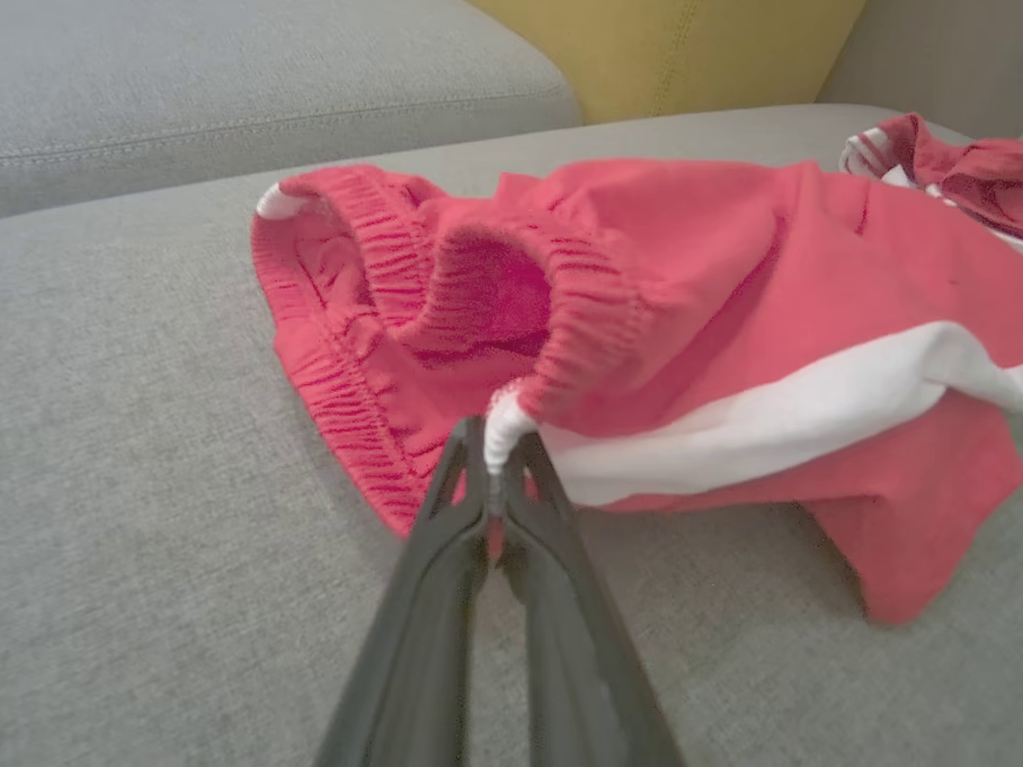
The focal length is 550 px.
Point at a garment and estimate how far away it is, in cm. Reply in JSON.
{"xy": [738, 282], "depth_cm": 13.9}
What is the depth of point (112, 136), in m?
0.35
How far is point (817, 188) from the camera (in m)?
0.18
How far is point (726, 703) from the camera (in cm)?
12.4
